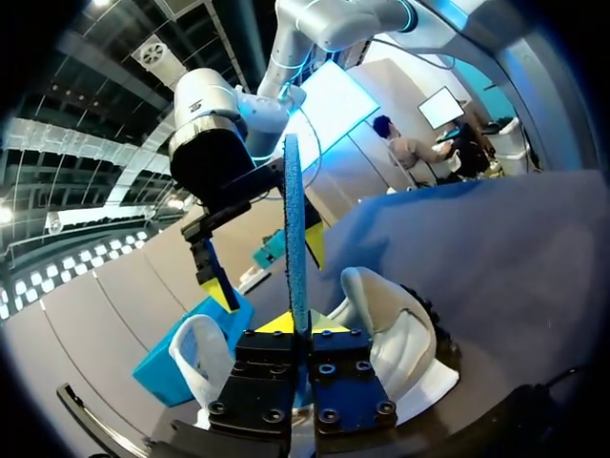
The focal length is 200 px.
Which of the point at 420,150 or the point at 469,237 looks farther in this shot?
the point at 420,150

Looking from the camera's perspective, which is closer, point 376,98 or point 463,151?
point 463,151

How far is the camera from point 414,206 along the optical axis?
0.439 metres

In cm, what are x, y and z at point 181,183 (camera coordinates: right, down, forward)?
(-10.7, -4.4, 15.1)

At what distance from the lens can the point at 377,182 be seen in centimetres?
201.2

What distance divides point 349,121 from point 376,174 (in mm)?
673

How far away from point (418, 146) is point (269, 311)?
5.527ft

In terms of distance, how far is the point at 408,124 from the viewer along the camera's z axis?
1945mm

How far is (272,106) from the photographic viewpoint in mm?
305

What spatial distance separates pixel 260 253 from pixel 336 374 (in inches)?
64.81

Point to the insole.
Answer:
(295, 230)

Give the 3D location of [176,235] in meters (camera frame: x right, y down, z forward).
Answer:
(-1.690, 0.017, 2.319)

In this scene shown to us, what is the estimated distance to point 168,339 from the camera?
512 millimetres

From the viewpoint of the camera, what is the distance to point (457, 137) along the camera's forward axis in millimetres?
1424

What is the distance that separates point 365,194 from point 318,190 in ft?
1.696

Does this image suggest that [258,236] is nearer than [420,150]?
No

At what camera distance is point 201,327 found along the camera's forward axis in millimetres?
118

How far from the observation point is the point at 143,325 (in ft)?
4.704
